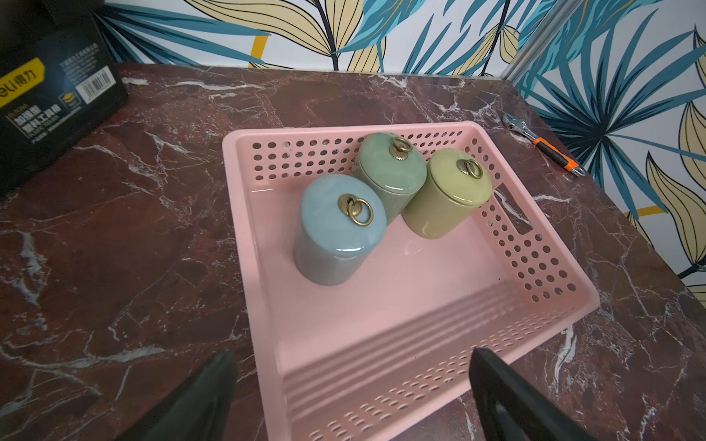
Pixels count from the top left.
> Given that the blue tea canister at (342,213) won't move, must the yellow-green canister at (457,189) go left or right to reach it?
left
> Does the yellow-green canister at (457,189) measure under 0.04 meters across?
no
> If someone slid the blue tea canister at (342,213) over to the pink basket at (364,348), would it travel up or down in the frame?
down
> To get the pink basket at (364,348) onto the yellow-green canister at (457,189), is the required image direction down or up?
up
